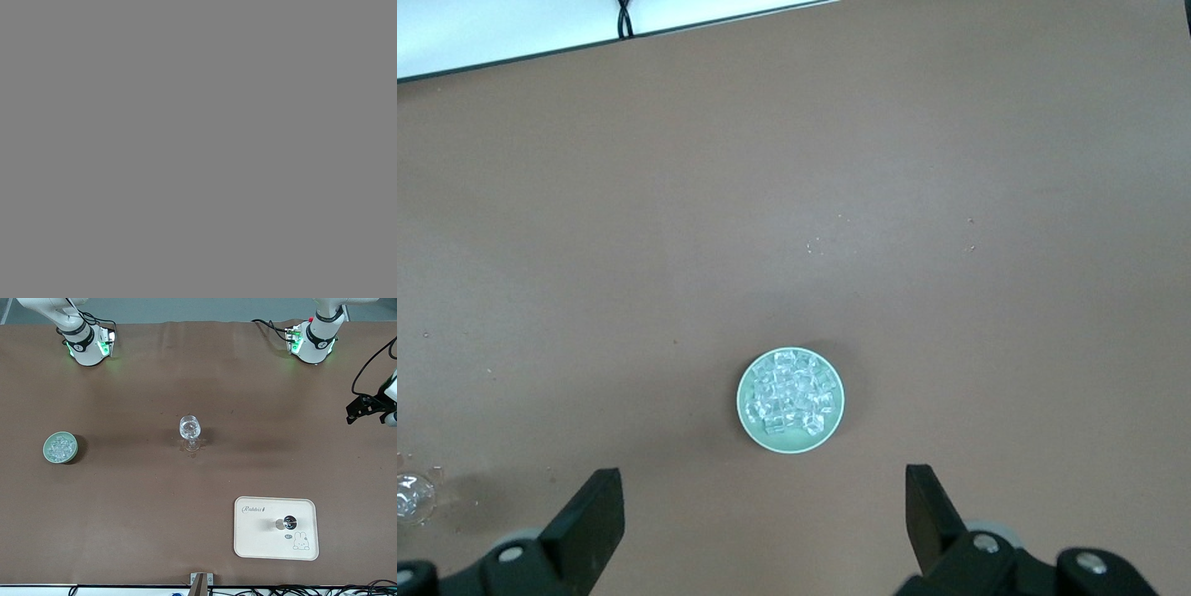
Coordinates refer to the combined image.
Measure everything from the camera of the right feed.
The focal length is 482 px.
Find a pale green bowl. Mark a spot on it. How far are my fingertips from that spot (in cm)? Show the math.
Where the fingertips would meet: pixel (765, 474), depth ≈ 16.4 cm
Pale green bowl: pixel (751, 425), depth ≈ 60.6 cm
Forward = object depth - fingertip depth = 60.6 - 16.4 = 44.2 cm
Right of the fingertips ≈ -4.7 cm
Down from the fingertips ≈ 9.8 cm
Total distance = √(forward² + right² + down²) = √(44.2² + (-4.7)² + 9.8²) = 45.5 cm
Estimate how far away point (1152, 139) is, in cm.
65.3
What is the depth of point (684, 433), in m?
0.65
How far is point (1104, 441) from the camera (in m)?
0.67
